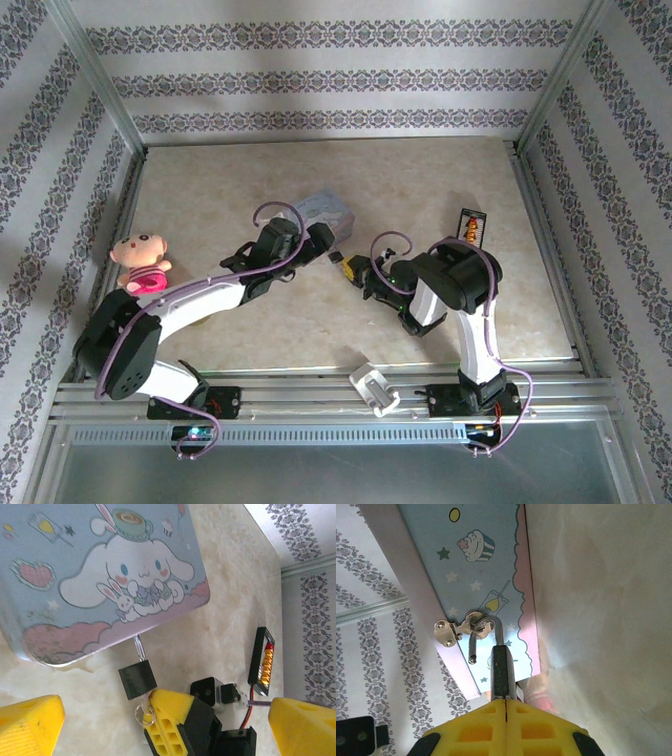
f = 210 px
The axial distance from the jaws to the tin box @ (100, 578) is 2.5 inches.
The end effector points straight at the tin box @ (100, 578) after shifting 1.7 inches to the left and 1.8 inches up.
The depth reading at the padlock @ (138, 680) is 7.3 inches.
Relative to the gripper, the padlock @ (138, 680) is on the left.
